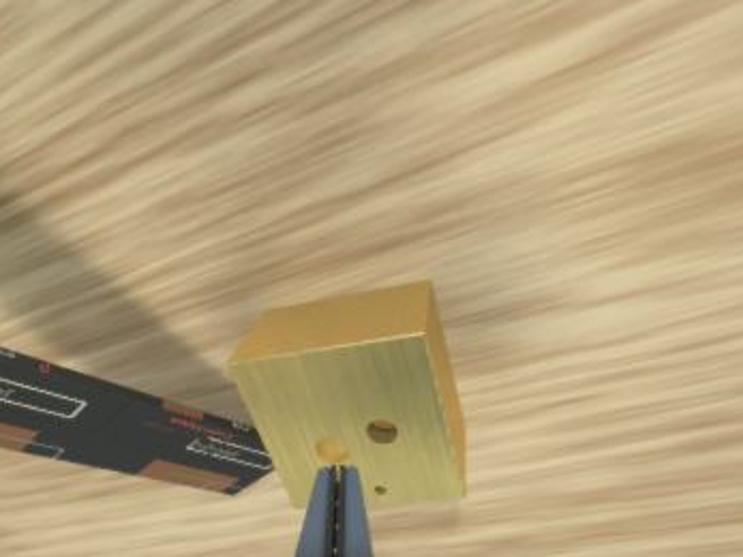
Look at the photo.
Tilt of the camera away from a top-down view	25 deg
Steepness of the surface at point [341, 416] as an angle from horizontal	0 deg
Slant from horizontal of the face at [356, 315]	90 deg
